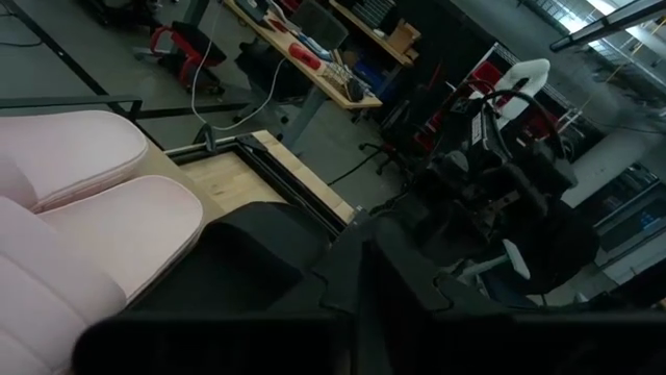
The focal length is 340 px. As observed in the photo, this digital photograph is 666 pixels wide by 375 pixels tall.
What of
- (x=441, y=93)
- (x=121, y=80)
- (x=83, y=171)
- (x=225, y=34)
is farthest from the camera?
(x=441, y=93)

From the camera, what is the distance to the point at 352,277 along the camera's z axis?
7.2cm

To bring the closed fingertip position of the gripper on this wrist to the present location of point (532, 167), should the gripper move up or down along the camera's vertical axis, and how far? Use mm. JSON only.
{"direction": "up", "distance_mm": 44}

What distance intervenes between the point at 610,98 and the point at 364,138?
3.092 m

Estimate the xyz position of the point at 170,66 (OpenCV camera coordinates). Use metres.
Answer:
(-1.298, -0.977, 2.628)

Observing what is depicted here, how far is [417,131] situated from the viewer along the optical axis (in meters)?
4.032

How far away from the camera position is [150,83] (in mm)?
2351

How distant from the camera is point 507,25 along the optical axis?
409.0 centimetres

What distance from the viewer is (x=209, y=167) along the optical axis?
2.148 feet

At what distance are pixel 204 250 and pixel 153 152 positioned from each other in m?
0.156

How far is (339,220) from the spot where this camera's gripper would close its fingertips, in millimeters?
662

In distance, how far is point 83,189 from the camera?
26.1cm

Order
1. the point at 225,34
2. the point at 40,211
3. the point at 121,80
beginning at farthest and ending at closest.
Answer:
1. the point at 225,34
2. the point at 121,80
3. the point at 40,211

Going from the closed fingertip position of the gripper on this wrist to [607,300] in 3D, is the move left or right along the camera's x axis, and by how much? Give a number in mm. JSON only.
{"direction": "right", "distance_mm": 483}

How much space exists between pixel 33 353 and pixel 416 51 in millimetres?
4656

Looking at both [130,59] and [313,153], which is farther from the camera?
[313,153]

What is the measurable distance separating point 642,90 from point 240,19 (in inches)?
185.02

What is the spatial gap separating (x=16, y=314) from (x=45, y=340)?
19 mm

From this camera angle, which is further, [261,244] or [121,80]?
[121,80]

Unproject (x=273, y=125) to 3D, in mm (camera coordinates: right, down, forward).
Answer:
(-528, -552, 2864)

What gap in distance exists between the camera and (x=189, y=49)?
2.438m

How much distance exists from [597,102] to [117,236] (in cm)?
537.3

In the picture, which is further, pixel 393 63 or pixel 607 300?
pixel 393 63

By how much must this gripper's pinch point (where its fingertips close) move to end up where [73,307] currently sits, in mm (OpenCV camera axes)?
(-154, 45, 74)

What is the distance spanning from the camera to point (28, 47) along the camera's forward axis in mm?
1912

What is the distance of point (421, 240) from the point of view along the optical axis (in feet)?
1.124

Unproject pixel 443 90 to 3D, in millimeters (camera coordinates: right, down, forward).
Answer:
(1269, -1173, 3924)
